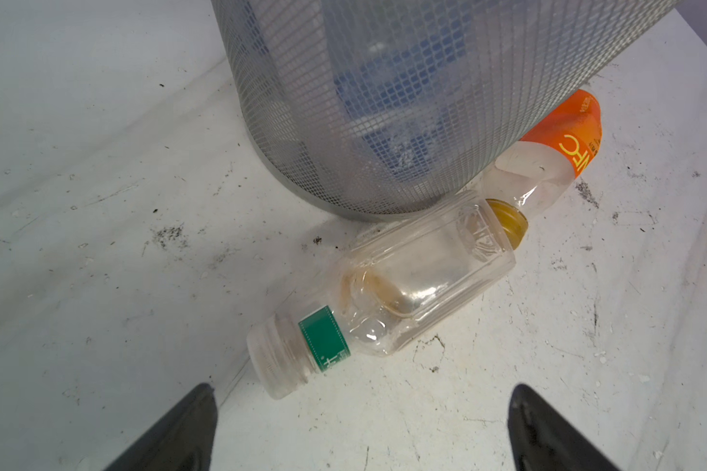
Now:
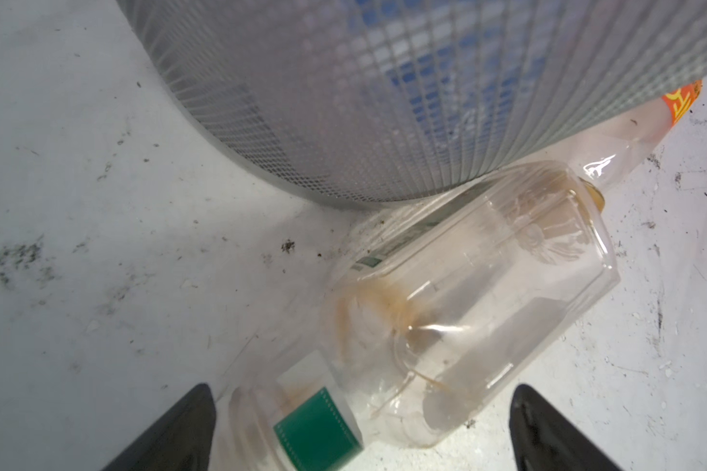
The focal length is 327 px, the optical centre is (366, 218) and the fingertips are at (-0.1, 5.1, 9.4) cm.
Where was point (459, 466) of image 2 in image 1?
[425, 397]
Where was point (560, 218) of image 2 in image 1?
[479, 226]
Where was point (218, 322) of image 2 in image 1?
[273, 281]
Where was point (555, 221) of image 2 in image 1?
[477, 228]
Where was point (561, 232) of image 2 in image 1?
[481, 235]
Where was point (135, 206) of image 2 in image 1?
[231, 211]
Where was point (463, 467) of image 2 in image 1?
[427, 398]
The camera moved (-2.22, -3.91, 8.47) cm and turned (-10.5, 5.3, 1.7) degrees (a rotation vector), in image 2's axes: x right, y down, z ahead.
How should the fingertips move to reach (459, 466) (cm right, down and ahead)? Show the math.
Match in image 1: (425, 397)
Lens distortion: small
Without the rotation = (425, 397) rotated by (10.5, -5.3, -1.7) degrees = (395, 323)
Parallax in y = 323 − 466 = -143 px
Pixels from centre = 323 − 218 = 105 px
Depth = (focal length × move down − pixels from centre × move ahead) / parallax = (327 × (-3.91) − 105 × 8.47) / (-143) = (-1278.57 − 889.35) / (-143) = -2167.92 / (-143) = 15.2 cm
Right of the camera ≈ 4.4 cm
Down from the camera ≈ 10.8 cm
Offset = (right, down, depth) − fingertips = (4.4, 10.8, 15.2) − (-0.1, 5.1, 9.4) = (4.5, 5.7, 5.8) cm
Between the fingers? no
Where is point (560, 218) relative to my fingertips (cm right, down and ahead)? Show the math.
Match in image 1: (479, 226)
Lens distortion: small
Without the rotation = (479, 226) rotated by (10.5, -5.3, -1.7) degrees = (447, 163)
Parallax in x = 447 − 560 = -113 px
Pixels from centre = 447 − 366 = 81 px
Depth = (focal length × move right − pixels from centre × move ahead) / parallax = (327 × (-2.22) − 81 × 8.47) / (-113) = (-725.94 − 686.07) / (-113) = -1412.01 / (-113) = 12.5 cm
Right of the camera = (x − centre x) × depth / focal length = (560 − 366) × 12.5 / 327 = 7.4 cm
Down from the camera = (y − centre y) × depth / focal length = (218 − 218) × 12.5 / 327 = 0.0 cm
Offset = (right, down, depth) − fingertips = (7.4, 0.0, 12.5) − (-0.1, 5.1, 9.4) = (7.5, -5.1, 3.1) cm
Between the fingers? no
